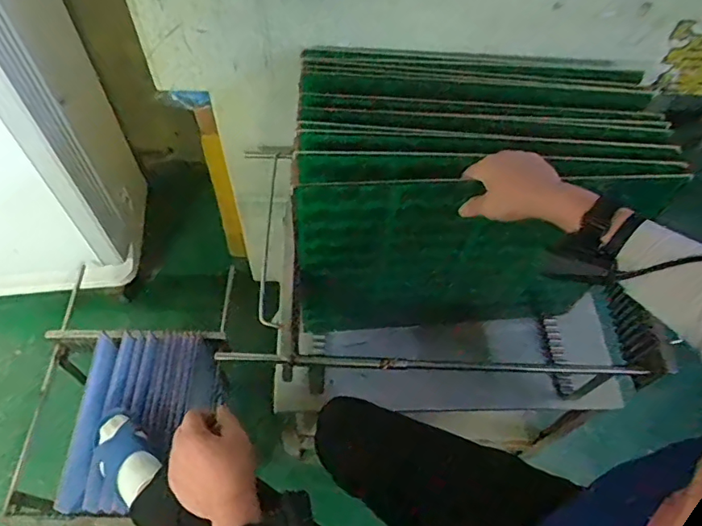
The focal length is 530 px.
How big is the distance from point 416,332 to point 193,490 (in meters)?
0.526

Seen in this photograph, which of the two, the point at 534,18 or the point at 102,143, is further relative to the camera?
the point at 102,143

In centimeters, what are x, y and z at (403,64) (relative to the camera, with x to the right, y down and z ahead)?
(7.9, -30.2, 80.8)

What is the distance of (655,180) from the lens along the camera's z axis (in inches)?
26.18

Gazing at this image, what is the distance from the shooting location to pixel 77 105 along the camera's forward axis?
146.9 cm

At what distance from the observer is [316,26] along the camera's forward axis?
2.679ft

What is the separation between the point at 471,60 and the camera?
81.2cm

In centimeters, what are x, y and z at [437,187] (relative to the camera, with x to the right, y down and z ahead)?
(10.7, -9.4, 66.2)

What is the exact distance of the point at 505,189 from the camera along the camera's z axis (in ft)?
2.014

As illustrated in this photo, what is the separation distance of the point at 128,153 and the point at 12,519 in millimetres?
1088

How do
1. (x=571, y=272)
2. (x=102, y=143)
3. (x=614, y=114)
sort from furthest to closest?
1. (x=102, y=143)
2. (x=614, y=114)
3. (x=571, y=272)

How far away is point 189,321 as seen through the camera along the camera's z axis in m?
1.814

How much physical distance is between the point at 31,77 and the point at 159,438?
0.784m

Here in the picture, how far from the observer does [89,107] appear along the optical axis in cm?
150.2

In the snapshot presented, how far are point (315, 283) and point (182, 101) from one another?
0.620 metres

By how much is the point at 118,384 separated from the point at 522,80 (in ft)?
3.322

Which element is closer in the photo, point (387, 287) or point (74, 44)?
point (387, 287)

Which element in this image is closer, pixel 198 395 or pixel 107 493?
pixel 107 493

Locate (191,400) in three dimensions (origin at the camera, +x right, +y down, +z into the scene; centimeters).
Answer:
(-37.1, 32.0, 121.3)

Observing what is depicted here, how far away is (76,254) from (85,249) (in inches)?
1.46

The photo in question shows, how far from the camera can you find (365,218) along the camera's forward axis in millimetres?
716

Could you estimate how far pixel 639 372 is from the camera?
2.459 feet

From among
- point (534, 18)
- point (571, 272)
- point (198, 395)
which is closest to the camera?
point (571, 272)
